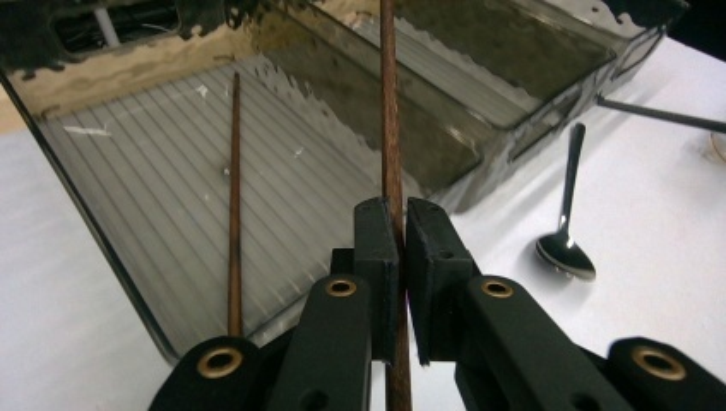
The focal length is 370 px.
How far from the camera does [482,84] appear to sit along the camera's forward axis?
35.2cm

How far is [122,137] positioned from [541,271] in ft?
0.961

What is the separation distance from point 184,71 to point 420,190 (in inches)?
8.87

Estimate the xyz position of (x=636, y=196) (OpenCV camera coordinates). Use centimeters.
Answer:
(21.2, -0.8, 28.6)

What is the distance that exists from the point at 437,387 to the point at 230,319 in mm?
108

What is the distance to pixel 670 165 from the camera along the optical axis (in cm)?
31.6

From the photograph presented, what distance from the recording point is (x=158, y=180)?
0.236 m

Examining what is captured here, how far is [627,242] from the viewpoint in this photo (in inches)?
10.07

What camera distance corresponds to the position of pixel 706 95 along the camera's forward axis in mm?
392

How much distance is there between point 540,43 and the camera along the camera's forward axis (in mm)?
312

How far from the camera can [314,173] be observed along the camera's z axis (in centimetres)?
25.7

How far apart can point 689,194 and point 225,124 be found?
36.7 cm

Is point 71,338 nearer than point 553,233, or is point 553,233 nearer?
point 71,338

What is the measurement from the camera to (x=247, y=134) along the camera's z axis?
0.891 feet

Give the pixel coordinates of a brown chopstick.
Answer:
(391,103)

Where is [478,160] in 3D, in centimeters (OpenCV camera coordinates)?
(5.5, -2.2, 17.7)

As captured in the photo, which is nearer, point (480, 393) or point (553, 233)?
point (480, 393)

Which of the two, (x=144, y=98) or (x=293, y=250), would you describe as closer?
(x=293, y=250)
